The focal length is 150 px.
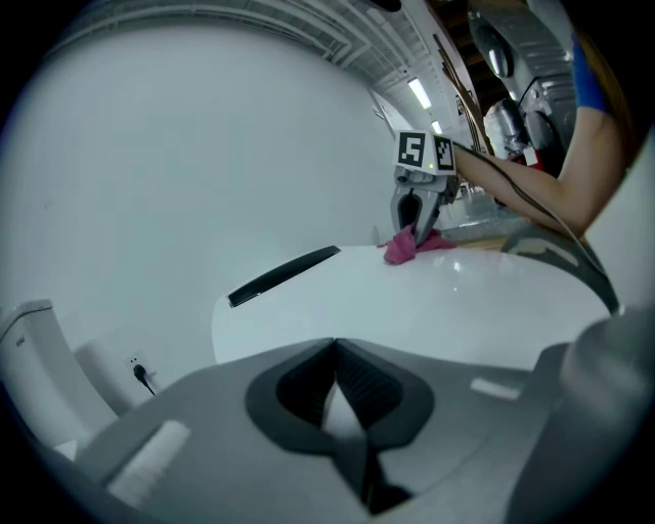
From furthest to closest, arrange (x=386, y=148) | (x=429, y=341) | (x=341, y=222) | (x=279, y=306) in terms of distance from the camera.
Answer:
(x=386, y=148), (x=341, y=222), (x=279, y=306), (x=429, y=341)

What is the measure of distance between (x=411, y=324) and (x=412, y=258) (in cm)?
13.6

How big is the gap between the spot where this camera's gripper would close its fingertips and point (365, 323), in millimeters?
46

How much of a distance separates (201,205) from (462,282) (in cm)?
67.4

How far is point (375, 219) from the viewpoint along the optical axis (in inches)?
40.57

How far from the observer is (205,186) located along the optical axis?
16.25 inches

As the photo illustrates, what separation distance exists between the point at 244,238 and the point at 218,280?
0.545ft

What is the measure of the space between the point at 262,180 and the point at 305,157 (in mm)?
295

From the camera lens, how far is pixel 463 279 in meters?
0.152

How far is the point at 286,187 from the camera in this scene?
2.012 ft

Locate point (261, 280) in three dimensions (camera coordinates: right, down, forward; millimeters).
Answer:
(-147, 41, 307)

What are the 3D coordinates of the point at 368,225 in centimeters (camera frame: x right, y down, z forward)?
(24.7, -23.5, 97.3)

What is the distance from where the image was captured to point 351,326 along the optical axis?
14.7cm

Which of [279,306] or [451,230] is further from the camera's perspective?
[451,230]

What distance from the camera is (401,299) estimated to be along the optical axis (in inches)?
6.25

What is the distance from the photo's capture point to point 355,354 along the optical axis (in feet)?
0.263

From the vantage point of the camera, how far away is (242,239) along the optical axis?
48.9 cm

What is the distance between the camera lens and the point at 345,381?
9.1 centimetres

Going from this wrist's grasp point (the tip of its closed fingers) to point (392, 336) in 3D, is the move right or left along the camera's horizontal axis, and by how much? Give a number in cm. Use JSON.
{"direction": "right", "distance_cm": 4.8}

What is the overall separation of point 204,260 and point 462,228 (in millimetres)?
1531

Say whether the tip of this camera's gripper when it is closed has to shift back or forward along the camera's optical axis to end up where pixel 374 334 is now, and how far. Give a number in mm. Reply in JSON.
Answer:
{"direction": "forward", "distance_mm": 24}

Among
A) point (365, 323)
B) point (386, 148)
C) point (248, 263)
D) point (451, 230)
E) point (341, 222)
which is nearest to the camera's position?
point (365, 323)

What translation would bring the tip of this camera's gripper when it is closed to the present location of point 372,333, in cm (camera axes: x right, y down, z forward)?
(3.1, 1.4, 2.6)

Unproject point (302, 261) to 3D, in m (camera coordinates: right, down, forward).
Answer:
(-0.071, 0.000, 0.376)

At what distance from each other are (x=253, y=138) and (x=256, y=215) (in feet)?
1.218

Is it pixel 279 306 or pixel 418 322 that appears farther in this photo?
pixel 279 306

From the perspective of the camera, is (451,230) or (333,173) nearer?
(333,173)
